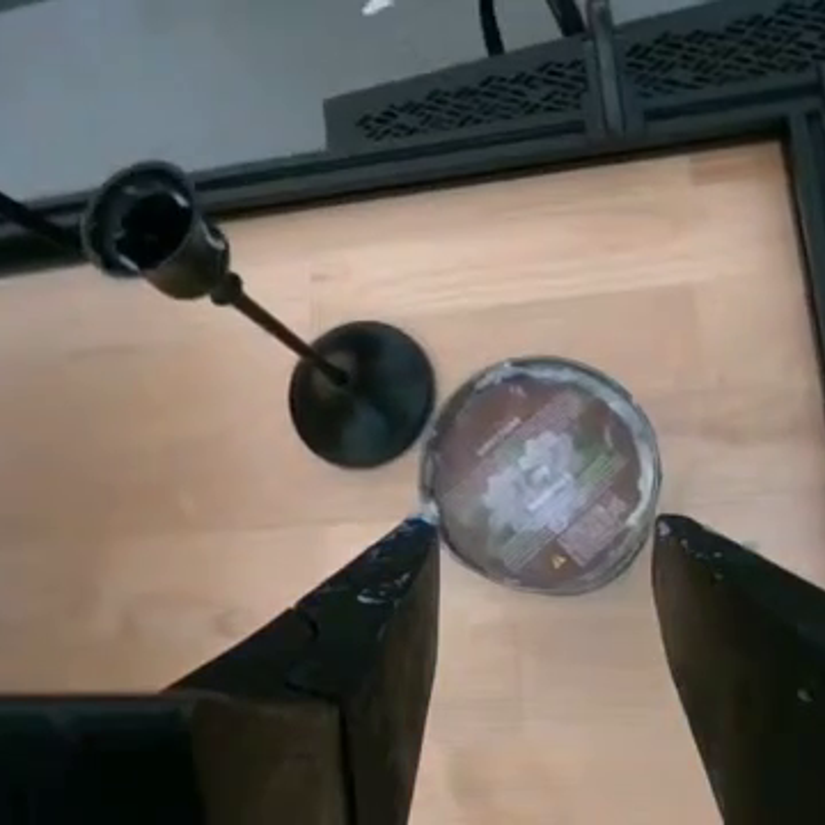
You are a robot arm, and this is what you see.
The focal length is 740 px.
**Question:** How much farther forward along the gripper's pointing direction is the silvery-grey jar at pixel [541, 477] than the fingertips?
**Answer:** 0.126 metres

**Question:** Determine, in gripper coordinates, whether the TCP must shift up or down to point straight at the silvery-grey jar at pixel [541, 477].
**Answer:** down

